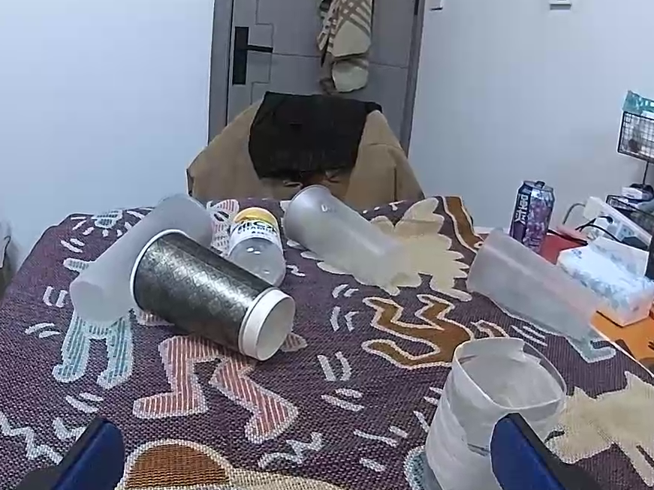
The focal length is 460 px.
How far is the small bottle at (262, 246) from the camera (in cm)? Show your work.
True size ~ 5.8 cm
Opposite edges: (229, 243), (282, 248)
Size in pixels = sqrt((282 - 229)**2 + (248 - 243)**2) = 53 px
Distance = focal length * true size / size in pixels = 460 * 5.8 / 53 = 50.3 cm
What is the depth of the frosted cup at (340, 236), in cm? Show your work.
True size ~ 16.6 cm
Opposite edges: (291, 200), (395, 276)
Size in pixels = sqrt((395 - 291)**2 + (276 - 200)**2) = 129 px
Distance = focal length * true size / size in pixels = 460 * 16.6 / 129 = 59.2 cm
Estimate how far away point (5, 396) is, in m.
0.302
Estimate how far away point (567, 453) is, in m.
0.311
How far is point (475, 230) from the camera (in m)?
0.793
